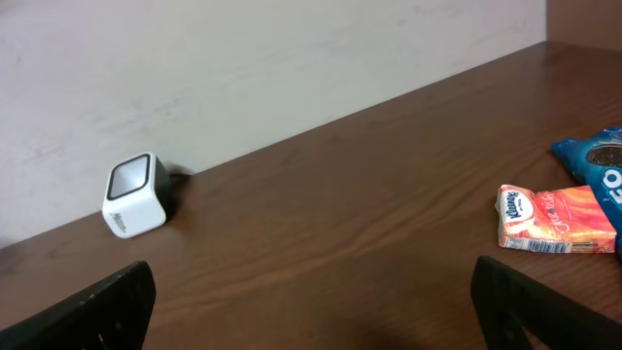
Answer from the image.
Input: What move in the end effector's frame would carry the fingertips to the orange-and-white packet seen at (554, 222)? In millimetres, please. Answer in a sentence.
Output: The fingertips will meet the orange-and-white packet seen at (554, 222) after a gripper-frame move of 195 mm right, 67 mm down and 139 mm forward.
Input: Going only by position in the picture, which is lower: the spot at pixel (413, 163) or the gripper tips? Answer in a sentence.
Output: The gripper tips are lower in the picture.
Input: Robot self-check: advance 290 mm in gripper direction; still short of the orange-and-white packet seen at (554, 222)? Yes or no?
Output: No
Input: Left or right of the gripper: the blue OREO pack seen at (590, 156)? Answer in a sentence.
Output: To grasp the blue OREO pack seen at (590, 156), the jaws have to slide right.
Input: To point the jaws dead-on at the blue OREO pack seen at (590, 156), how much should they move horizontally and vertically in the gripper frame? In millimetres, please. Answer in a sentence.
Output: To line the gripper up with the blue OREO pack seen at (590, 156) in its own frame, it should move 266 mm right and 36 mm down.
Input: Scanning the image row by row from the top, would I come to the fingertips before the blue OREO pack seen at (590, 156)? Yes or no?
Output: No.
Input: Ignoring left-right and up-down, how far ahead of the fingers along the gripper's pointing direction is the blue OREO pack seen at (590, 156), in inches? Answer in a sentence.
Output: The approach-axis offset between the TCP and the blue OREO pack seen at (590, 156) is 8.1 in.
